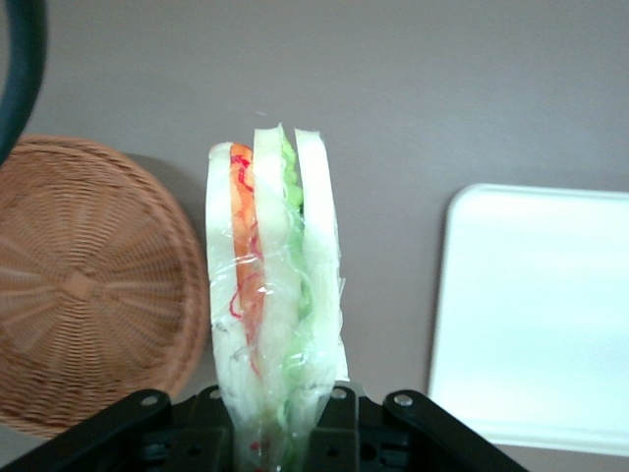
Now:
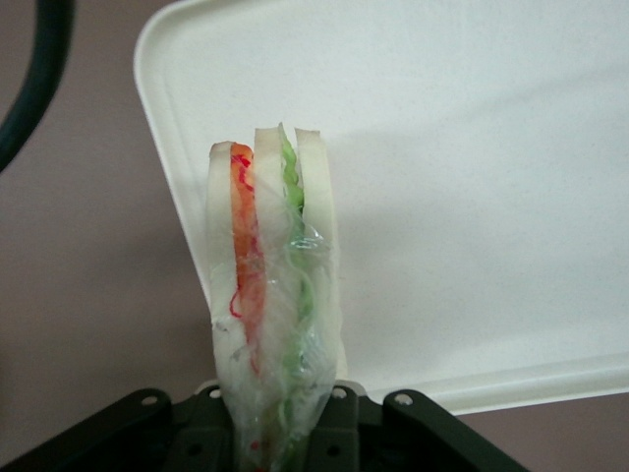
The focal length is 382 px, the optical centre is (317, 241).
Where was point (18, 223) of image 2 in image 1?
hidden
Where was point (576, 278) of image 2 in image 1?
out of view
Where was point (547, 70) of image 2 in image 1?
out of view
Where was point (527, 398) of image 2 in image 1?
[599, 450]
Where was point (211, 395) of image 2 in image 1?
on the gripper
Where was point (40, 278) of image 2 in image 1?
hidden
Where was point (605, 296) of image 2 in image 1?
out of view
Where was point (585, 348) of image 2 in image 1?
out of view
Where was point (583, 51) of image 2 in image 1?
out of view
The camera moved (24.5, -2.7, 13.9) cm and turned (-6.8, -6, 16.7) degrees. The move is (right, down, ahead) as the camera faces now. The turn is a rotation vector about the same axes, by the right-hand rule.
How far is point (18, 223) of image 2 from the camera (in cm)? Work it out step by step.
Same point in image 1: hidden, so can't triangulate
Depth by eye ≈ 24.8 cm
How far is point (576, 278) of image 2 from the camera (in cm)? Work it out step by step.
Same point in image 1: out of view, so can't triangulate
Depth by eye ≈ 22.1 cm
